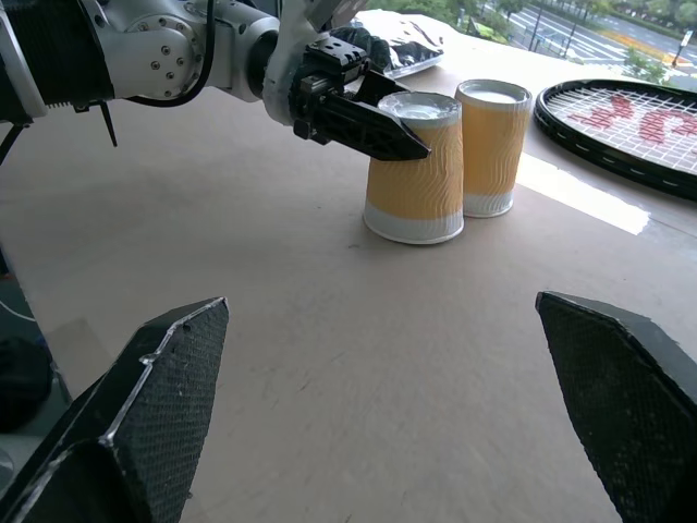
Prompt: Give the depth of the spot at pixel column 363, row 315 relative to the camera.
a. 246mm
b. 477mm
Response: a. 246mm

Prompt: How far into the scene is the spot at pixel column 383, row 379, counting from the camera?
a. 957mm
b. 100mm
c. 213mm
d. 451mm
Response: c. 213mm

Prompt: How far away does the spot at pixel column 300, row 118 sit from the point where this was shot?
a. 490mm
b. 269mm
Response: b. 269mm

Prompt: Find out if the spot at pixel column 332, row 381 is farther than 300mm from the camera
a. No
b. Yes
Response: a. No

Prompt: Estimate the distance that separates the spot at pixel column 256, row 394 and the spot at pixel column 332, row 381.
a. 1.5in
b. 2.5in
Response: a. 1.5in

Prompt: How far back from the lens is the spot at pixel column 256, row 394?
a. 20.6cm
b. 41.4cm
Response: a. 20.6cm

